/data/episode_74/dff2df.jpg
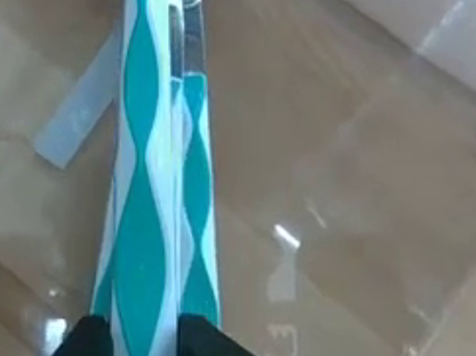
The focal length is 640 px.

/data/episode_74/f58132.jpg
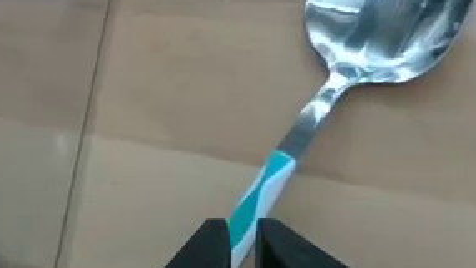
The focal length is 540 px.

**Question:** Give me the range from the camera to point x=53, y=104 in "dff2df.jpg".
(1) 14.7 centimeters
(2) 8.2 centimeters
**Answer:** (1)

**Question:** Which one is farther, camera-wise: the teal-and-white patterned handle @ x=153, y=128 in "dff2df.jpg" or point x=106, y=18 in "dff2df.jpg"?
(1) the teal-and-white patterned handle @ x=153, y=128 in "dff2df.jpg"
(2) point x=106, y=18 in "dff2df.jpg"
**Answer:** (2)

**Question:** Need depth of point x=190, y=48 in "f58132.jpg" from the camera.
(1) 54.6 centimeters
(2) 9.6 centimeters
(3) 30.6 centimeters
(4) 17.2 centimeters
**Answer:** (4)

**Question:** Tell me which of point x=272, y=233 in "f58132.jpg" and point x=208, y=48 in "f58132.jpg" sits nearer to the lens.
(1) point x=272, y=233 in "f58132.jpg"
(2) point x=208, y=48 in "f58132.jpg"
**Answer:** (1)

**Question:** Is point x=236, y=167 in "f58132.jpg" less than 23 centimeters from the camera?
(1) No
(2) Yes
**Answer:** (2)

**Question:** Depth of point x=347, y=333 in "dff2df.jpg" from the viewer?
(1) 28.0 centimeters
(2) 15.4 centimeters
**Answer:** (2)

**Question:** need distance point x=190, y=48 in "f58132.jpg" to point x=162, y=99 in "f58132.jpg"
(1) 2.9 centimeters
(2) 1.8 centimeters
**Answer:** (2)

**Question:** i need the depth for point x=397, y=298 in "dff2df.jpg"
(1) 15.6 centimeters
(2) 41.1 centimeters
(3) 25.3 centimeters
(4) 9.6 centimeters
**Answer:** (1)

